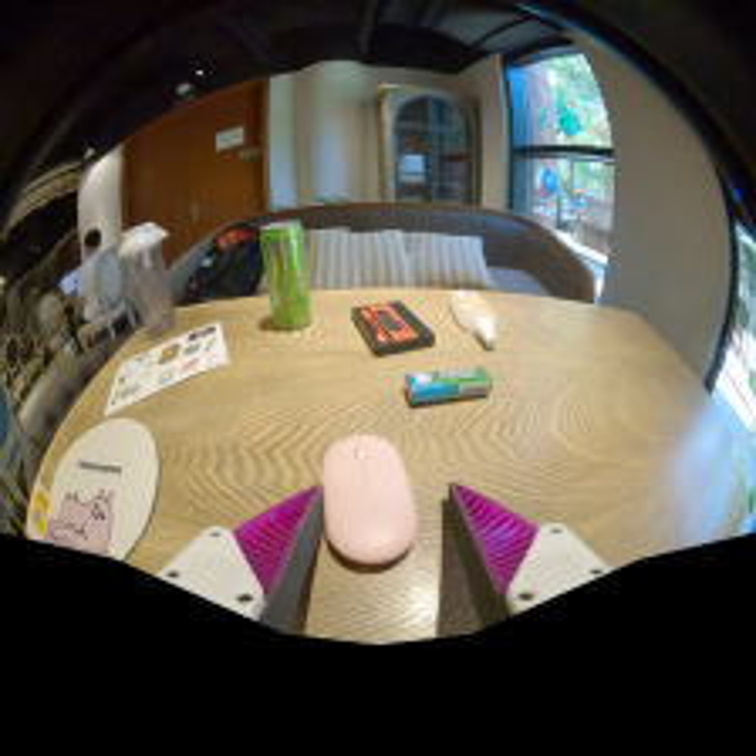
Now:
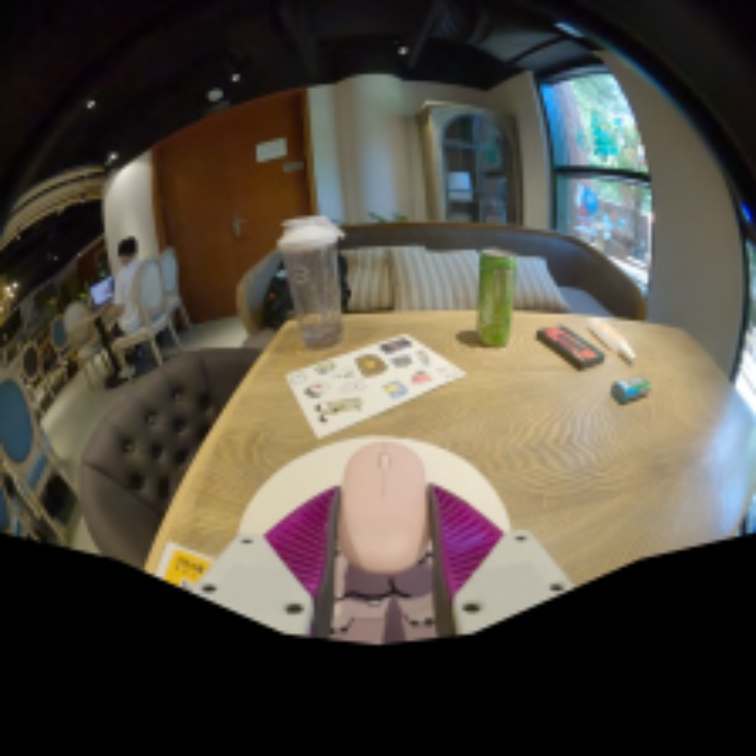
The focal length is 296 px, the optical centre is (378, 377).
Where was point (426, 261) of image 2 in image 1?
[341, 242]
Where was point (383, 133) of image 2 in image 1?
[338, 117]
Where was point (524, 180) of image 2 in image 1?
[483, 161]
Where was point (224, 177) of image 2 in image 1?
[185, 166]
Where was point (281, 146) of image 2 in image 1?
[239, 134]
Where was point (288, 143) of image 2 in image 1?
[246, 130]
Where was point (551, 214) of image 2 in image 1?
[508, 194]
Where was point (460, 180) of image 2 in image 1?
[413, 163]
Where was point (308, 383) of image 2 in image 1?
[126, 370]
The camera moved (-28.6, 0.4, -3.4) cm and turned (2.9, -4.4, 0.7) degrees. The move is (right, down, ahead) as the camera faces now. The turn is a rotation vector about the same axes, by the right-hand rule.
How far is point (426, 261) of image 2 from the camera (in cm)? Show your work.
Same point in image 1: (341, 242)
Lens distortion: too large to triangulate
Estimated depth ≈ 120.9 cm
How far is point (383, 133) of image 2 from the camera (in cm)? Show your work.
Same point in image 1: (338, 117)
Lens distortion: too large to triangulate
Estimated depth ≈ 202.0 cm
